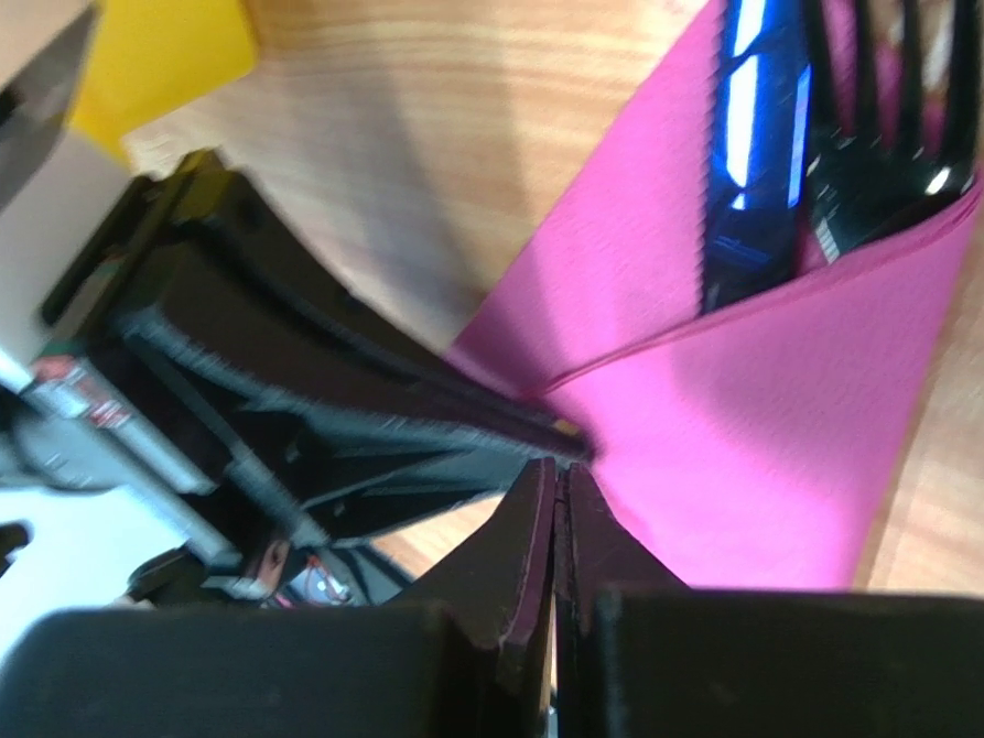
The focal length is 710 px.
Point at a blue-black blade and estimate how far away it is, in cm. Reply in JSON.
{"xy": [761, 80], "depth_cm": 11.2}
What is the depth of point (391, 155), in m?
0.196
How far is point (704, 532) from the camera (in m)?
0.195
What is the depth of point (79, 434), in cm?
14.9
